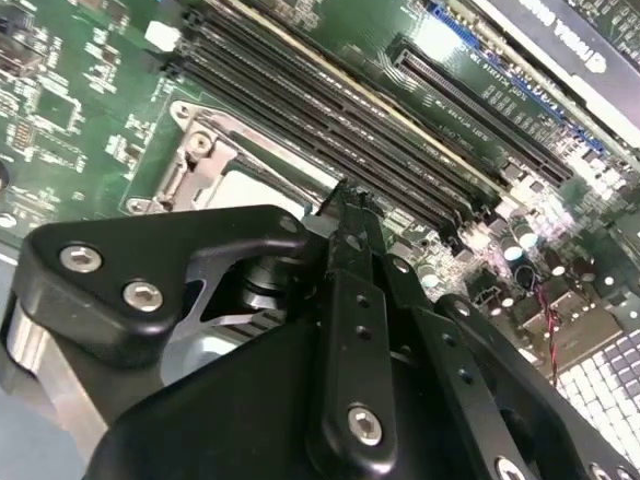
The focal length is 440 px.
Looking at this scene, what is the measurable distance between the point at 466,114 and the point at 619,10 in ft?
0.197

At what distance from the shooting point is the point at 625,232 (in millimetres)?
193

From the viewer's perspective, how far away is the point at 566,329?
218mm

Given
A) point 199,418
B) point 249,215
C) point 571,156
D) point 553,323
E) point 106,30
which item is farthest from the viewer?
point 553,323

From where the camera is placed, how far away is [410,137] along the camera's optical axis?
178mm

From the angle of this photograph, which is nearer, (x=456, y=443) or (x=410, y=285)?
(x=456, y=443)

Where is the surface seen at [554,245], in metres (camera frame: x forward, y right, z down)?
(0.210, 0.114, 0.003)

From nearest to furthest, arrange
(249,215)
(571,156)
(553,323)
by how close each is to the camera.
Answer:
(249,215)
(571,156)
(553,323)

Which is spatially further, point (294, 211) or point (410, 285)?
point (294, 211)

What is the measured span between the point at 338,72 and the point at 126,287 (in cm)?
12.2

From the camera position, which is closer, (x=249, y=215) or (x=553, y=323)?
(x=249, y=215)

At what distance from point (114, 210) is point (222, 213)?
132 millimetres

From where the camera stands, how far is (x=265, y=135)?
0.181 meters

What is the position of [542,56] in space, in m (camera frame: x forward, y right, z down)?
(0.094, 0.049, -0.040)

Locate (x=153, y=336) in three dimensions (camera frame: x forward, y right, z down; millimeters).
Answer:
(67, -26, 15)

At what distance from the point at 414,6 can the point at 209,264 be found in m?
0.120

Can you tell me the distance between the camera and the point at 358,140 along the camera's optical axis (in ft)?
0.586

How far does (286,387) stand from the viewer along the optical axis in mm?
72

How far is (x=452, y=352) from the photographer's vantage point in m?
0.088

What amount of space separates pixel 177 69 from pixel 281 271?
9.4 cm

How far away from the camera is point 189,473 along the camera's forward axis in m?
0.053

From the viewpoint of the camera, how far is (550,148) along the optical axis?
7.06 inches

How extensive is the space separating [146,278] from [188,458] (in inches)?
1.23
